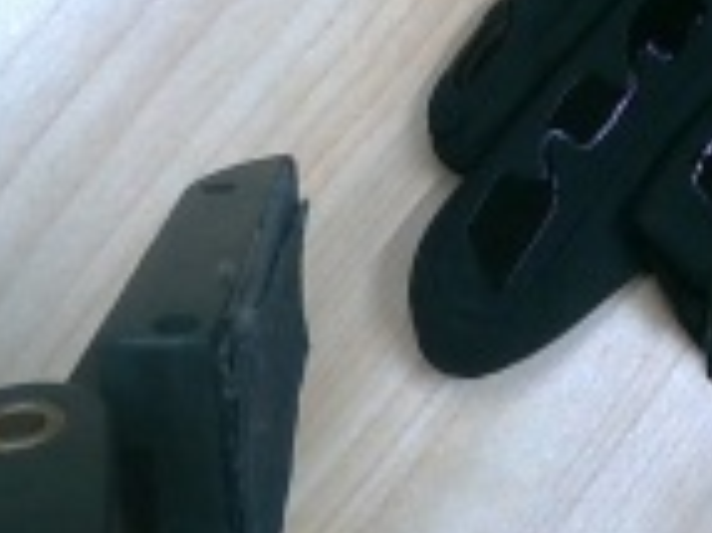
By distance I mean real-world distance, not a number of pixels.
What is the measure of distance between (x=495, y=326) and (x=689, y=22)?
0.063 metres

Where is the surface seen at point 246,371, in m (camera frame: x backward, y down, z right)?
(-0.088, 0.008, -0.009)

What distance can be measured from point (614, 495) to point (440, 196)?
5.8cm

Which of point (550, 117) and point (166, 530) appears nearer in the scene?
point (166, 530)

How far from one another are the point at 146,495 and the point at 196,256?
2.2 centimetres

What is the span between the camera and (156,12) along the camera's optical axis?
7.23 inches

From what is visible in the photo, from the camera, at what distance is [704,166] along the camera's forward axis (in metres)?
0.175

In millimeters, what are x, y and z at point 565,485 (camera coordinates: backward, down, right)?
(-178, 36, 35)

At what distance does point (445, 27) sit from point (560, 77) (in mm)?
25

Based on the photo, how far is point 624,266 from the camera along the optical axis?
0.175 meters

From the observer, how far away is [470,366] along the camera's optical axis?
6.73 inches

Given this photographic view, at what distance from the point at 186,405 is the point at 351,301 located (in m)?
0.097

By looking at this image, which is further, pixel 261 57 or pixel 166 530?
pixel 261 57

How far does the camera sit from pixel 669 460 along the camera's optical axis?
0.181 m

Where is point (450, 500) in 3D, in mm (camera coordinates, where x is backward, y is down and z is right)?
(-175, 38, 16)

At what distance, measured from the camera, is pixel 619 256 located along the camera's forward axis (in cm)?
17.4

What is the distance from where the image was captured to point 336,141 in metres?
0.184

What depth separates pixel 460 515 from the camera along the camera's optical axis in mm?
175

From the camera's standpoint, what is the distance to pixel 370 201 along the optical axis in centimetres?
18.3
